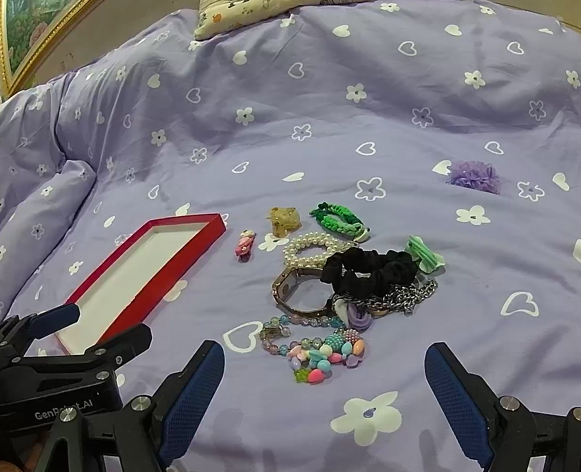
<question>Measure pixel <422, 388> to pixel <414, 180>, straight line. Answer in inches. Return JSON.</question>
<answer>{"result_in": 11.7}</answer>
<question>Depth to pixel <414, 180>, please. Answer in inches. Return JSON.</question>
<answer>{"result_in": 14.5}</answer>
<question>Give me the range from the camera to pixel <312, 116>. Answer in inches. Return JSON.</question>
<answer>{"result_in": 22.7}</answer>
